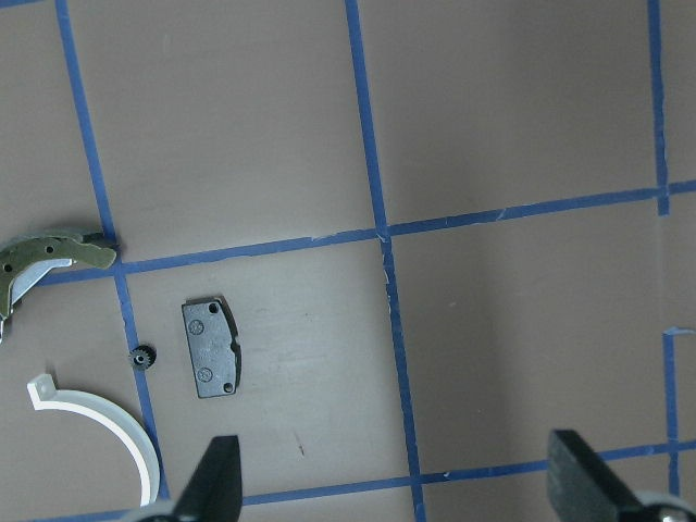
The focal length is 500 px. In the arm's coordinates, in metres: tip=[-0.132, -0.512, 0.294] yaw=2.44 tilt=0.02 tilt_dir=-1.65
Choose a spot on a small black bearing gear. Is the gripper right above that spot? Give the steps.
Small black bearing gear: at (144, 356)
Spot straight below the gripper: (371, 295)
Error right in the picture ≈ -0.204 m
Error up in the picture ≈ -0.050 m
Picture right, in the arm's axes = (cos(yaw), sin(yaw)) = (cos(2.44), sin(2.44)) = (-0.764, 0.645)
Picture up, in the arm's axes = (-sin(yaw), cos(yaw)) = (-0.645, -0.764)
Move = error right * picture right + error up * picture up = -0.204 * (-0.764, 0.645) + (-0.050) * (-0.645, -0.764) = (0.188, -0.093) m
Target = tip + move = (-0.132, -0.512) + (0.188, -0.093) = (0.056, -0.605) m
Distance to move = sqrt(0.188^2 + (-0.093)^2) = 0.210 m
Lined up (within 0.02 m)? 0.210 >= 0.02, so no
